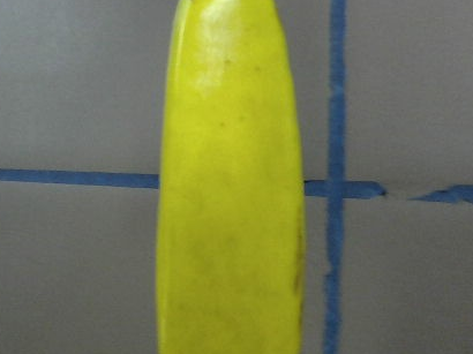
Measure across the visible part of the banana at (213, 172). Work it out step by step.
Physical size: about 3.3 cm
Opposite edges: (160, 172), (301, 172)
Apparent size = 301 - 160 = 141 px
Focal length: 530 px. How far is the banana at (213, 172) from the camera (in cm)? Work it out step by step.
Distance from the camera = focal length * physical size / apparent size = 530 * 3.3 / 141 = 12.4 cm
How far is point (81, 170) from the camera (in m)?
0.40
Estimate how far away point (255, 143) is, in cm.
12.2
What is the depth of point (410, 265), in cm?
28.4
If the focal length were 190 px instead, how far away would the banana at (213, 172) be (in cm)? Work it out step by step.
Distance from the camera = focal length * physical size / apparent size = 190 * 3.3 / 141 = 4.4 cm
